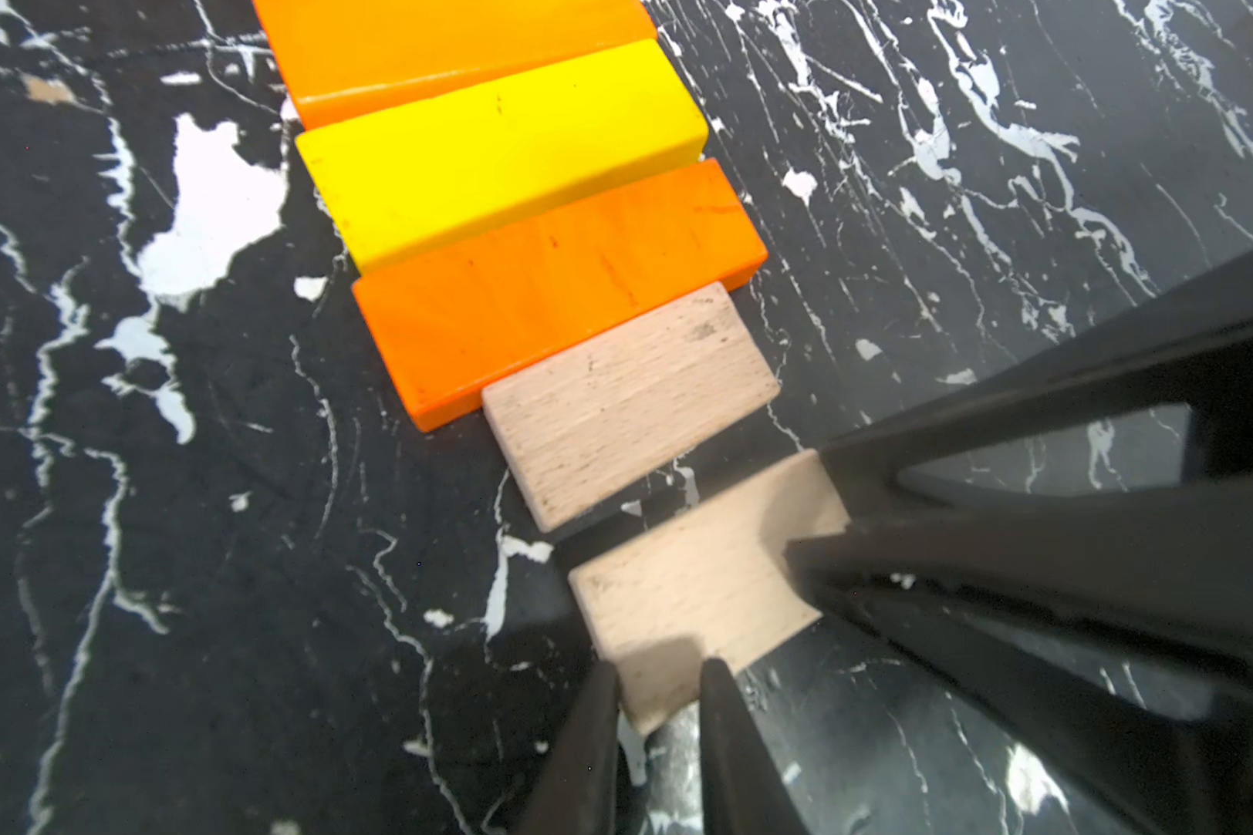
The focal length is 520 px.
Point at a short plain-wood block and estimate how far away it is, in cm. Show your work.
Position in the image: (592, 417)
Edge pixels: (509, 463), (750, 337)
Span in pixels = sqrt((750 - 509)**2 + (463 - 337)**2) = 272 px
Real span ~ 5.5 cm
Depth = focal length * real span / span in pixels = 520 * 5.5 / 272 = 10.5 cm
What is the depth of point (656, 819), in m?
0.102
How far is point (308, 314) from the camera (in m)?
0.110
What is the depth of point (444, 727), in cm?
9.7
